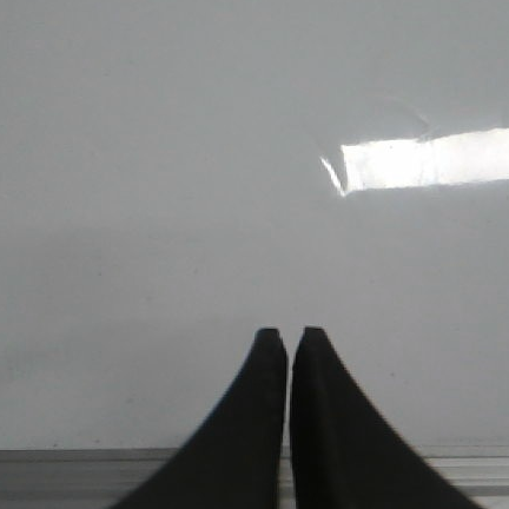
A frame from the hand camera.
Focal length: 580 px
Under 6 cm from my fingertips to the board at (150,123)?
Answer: No
